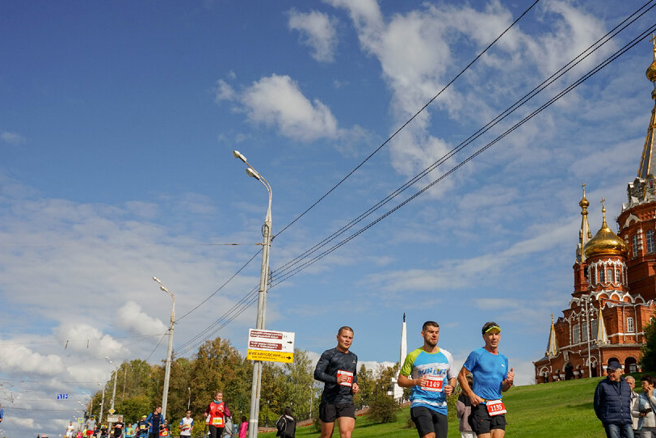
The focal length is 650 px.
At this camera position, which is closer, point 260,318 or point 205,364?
point 260,318

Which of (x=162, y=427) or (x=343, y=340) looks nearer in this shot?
(x=343, y=340)

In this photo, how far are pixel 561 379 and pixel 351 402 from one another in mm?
70704

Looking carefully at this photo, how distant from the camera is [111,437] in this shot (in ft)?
145

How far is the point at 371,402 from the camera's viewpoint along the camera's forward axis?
45542mm

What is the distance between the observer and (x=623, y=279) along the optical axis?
72.3 meters

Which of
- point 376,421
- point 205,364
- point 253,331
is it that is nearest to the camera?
point 253,331

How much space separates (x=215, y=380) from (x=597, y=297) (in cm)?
4243

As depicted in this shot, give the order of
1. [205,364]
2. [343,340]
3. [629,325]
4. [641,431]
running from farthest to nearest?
[629,325] → [205,364] → [641,431] → [343,340]

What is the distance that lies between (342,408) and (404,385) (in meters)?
0.93

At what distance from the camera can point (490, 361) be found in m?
8.13

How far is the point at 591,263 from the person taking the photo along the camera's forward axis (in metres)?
73.6

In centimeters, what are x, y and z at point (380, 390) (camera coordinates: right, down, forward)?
(383, 1244, 4654)

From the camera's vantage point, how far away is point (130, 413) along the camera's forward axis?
74.6 m

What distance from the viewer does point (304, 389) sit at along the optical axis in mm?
64797

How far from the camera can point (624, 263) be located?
73.1 metres

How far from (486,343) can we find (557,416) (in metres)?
22.4

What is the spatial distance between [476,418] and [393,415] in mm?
37251

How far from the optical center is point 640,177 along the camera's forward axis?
74365 millimetres

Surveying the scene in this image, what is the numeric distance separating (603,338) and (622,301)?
4.86m

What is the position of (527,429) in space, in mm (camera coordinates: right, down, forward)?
(7379, 7814, 23372)

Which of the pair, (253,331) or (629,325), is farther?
(629,325)

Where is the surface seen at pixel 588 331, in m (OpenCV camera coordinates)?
(28.83, 12.48, 69.72)
